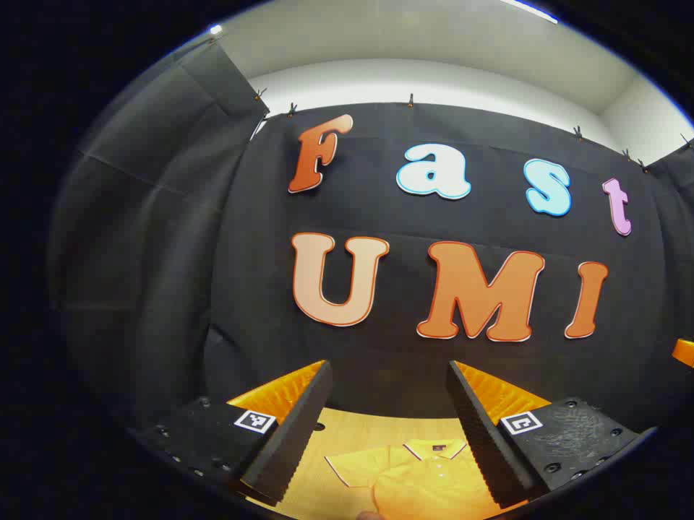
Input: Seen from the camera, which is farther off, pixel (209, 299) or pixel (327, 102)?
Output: Pixel (327, 102).
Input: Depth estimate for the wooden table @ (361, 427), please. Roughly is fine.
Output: 57 cm.
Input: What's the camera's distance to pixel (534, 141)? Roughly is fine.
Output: 53 cm.
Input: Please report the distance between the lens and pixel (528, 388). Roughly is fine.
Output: 44 cm.
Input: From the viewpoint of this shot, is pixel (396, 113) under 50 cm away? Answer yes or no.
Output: No.
